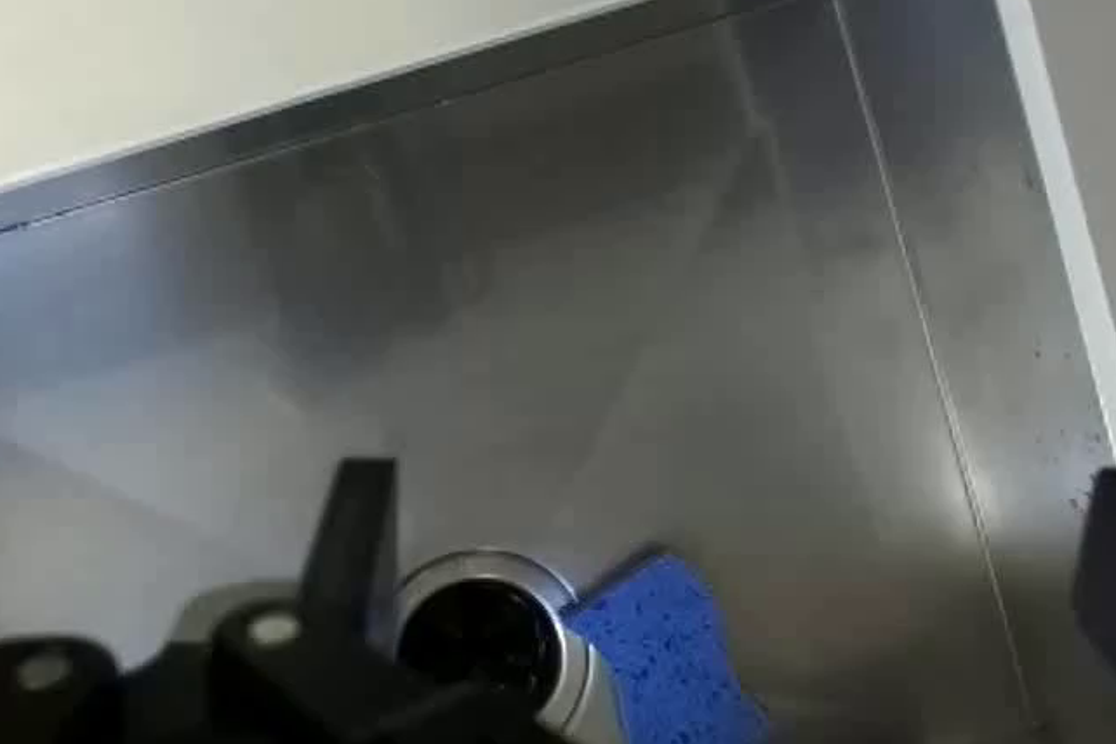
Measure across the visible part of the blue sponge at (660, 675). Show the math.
Real size ~ 6.3 cm
Opposite edges: (618, 697), (726, 641)
Size in pixels = sqrt((726 - 618)**2 + (697 - 641)**2) = 122 px
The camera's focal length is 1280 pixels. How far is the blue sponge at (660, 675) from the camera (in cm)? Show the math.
Depth = focal length * real size / size in pixels = 1280 * 6.3 / 122 = 66.1 cm
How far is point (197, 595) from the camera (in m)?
0.645
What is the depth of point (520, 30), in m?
0.484
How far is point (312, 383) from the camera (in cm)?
64.3
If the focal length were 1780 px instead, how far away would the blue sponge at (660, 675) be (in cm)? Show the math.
Depth = focal length * real size / size in pixels = 1780 * 6.3 / 122 = 91.9 cm
